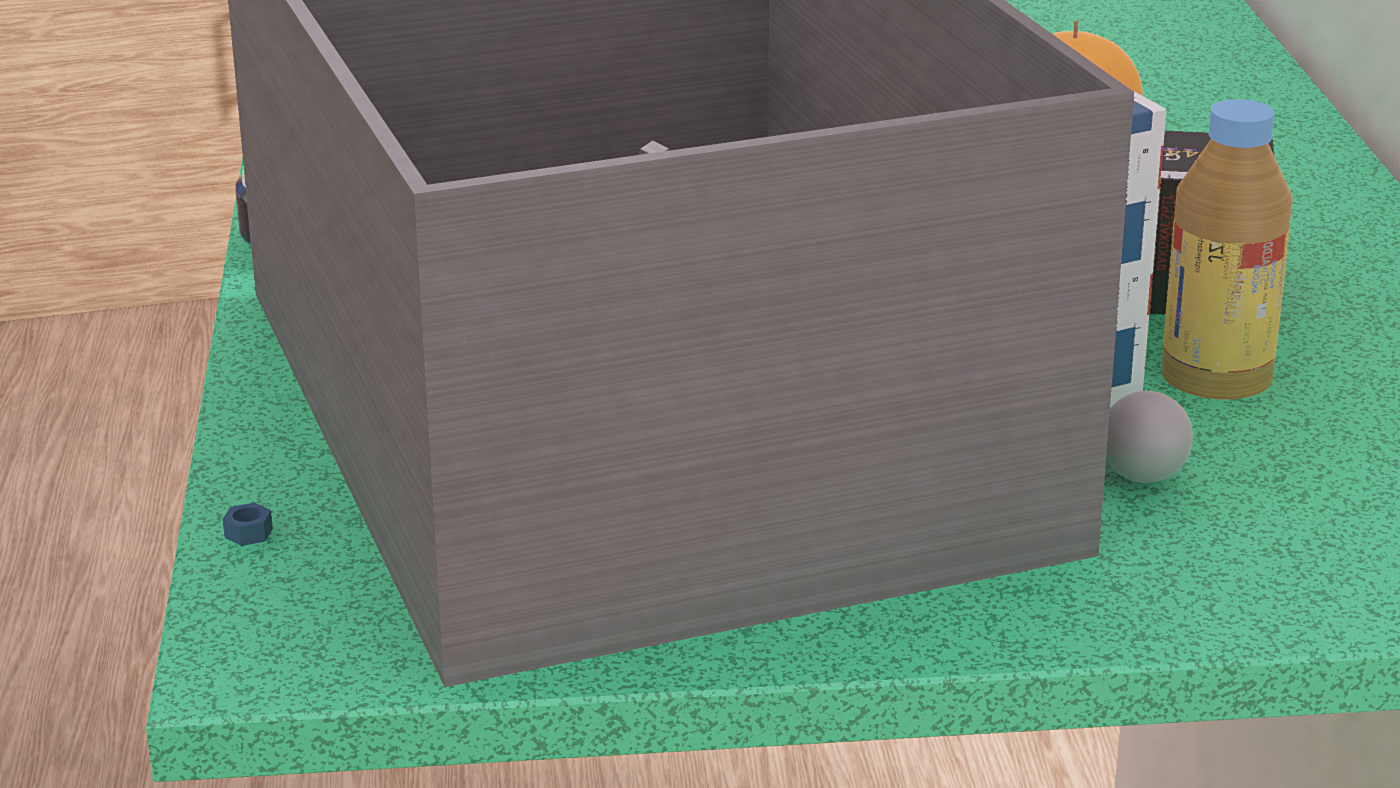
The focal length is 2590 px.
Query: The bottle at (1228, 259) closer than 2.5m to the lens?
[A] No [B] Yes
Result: B
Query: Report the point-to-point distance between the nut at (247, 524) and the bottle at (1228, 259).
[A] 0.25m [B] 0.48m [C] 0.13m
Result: B
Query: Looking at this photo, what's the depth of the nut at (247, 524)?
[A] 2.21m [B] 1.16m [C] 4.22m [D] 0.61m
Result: B
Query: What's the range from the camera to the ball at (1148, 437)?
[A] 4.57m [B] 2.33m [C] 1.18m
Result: C
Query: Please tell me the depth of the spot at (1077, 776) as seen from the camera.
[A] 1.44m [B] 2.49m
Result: B
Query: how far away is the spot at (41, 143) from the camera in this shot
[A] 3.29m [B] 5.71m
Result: A
